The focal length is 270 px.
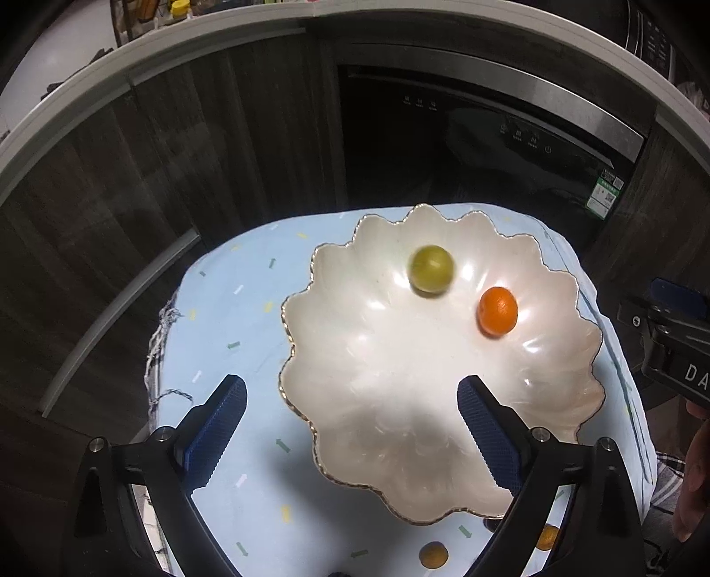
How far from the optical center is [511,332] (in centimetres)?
24.6

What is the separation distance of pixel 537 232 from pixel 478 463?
31.7 centimetres

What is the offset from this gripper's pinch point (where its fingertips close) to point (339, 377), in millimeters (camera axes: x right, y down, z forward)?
(-10, 30, 95)

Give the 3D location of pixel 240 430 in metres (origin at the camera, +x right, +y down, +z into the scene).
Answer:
(-0.102, 0.117, 0.214)

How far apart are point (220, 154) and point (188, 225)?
0.149 meters

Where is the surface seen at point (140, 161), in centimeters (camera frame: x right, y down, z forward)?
(-33.6, -22.5, 29.2)

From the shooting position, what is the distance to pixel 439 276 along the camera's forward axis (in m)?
0.247

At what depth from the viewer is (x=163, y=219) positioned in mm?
393

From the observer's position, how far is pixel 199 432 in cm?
6.6

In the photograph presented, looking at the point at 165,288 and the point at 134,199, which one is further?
the point at 165,288

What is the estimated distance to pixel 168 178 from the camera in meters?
0.356

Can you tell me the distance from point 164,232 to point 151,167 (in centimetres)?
13.2

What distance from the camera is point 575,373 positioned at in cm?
18.1

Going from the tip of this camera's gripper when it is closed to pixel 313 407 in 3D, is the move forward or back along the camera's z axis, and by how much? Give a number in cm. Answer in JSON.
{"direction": "forward", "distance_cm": 5.2}

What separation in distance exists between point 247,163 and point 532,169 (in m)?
0.533

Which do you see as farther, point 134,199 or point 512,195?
point 512,195

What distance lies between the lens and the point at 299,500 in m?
0.180

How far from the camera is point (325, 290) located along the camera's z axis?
24.1 cm

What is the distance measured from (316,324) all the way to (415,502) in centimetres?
16.0

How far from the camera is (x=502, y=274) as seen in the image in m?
0.259

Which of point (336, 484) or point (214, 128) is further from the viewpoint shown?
point (214, 128)

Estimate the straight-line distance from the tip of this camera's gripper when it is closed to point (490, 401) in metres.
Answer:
0.069

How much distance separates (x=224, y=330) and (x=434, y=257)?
0.229 m

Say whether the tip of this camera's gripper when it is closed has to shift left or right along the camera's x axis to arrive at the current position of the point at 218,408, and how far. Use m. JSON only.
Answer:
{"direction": "left", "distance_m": 0.045}

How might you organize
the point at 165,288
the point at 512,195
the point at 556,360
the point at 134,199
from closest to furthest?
the point at 556,360 → the point at 134,199 → the point at 512,195 → the point at 165,288

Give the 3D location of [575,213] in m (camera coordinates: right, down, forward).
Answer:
(0.385, -0.152, 0.330)

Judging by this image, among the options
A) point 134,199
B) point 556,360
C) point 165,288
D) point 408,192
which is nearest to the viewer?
point 556,360
